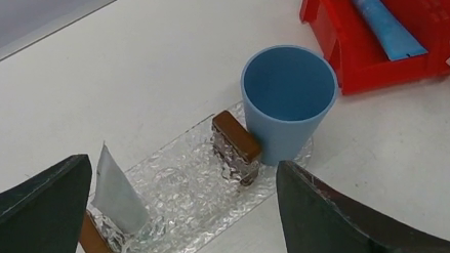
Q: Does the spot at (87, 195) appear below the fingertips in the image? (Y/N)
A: Y.
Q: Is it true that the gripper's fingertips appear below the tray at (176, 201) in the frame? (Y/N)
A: N.
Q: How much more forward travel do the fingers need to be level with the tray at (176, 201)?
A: 5.4 in.
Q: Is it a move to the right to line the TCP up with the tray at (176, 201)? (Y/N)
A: N.
